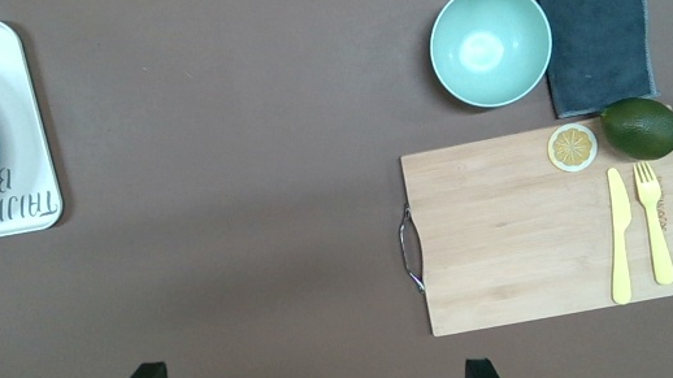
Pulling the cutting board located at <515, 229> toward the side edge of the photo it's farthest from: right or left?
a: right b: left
b
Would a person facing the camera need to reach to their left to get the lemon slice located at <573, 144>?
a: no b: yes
b
